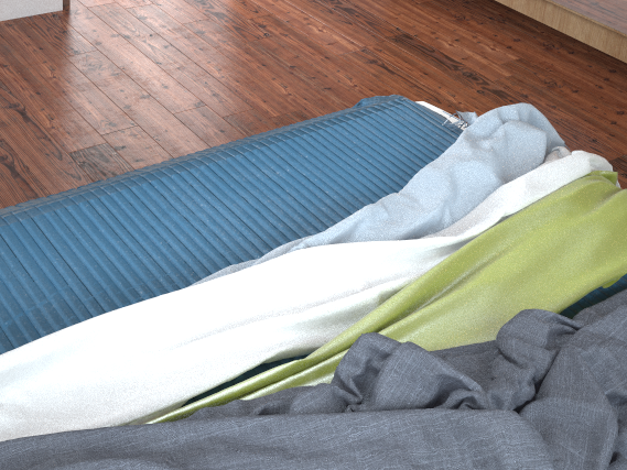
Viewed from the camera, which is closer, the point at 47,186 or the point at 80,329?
the point at 80,329

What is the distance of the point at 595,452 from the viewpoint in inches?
62.9

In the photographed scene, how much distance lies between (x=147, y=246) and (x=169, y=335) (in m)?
0.33

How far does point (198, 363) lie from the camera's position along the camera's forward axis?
1.79m

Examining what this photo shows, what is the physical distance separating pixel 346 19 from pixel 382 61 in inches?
15.9

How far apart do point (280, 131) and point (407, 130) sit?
0.35m

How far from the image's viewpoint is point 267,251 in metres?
2.14

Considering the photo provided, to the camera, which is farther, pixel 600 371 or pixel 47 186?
pixel 47 186

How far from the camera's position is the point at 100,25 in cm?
370

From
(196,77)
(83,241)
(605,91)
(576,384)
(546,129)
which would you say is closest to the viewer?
(576,384)

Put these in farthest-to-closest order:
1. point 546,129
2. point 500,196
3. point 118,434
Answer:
point 546,129, point 500,196, point 118,434

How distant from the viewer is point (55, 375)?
5.64 ft

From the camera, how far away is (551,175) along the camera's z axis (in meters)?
2.32

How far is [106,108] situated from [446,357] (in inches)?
71.0

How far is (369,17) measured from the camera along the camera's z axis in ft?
13.2

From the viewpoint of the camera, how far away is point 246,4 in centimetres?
401

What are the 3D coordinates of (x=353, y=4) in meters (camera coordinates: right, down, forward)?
(0.18, -1.00, 4.12)

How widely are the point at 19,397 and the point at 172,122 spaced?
5.27ft

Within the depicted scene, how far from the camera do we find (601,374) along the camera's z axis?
176 centimetres

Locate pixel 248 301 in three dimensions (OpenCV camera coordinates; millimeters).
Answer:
(-127, 123, 1932)

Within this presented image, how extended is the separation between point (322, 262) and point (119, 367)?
1.53 feet

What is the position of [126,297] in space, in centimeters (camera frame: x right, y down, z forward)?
(-37, 12, 198)

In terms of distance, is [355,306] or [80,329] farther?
[355,306]
